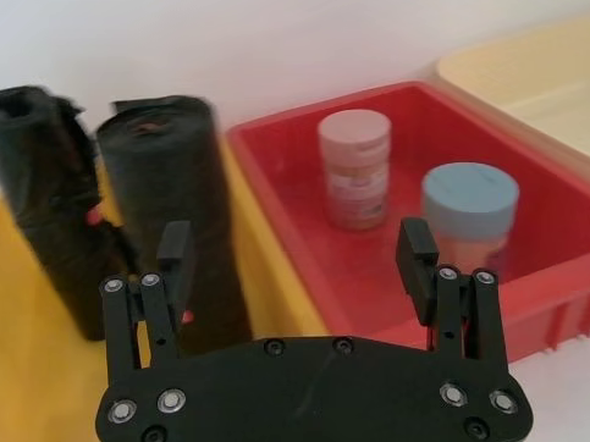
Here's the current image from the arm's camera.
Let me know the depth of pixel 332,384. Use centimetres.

12.1 centimetres.

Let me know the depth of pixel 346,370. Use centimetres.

12.3 centimetres.

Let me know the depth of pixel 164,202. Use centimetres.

19.1 centimetres.

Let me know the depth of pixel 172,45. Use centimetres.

34.7 centimetres.

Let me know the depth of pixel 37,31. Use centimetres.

30.2 centimetres.

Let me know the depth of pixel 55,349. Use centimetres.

31.6 centimetres.

